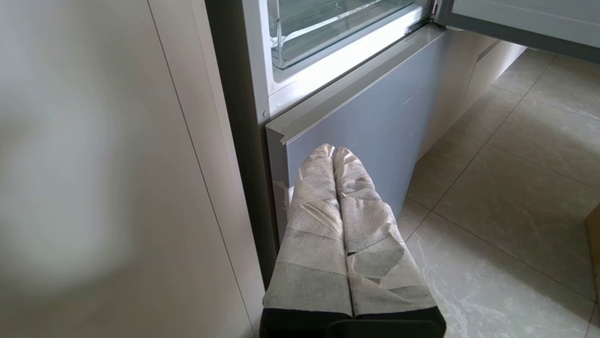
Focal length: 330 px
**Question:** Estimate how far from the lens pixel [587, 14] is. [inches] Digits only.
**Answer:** 24.3

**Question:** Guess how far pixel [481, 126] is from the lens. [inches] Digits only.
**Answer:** 71.4

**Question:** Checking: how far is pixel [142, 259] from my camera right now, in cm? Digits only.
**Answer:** 50.7

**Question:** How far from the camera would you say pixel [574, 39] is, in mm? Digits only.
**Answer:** 647

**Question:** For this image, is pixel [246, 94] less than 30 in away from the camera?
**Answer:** Yep.

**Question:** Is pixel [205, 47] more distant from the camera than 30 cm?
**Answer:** Yep.

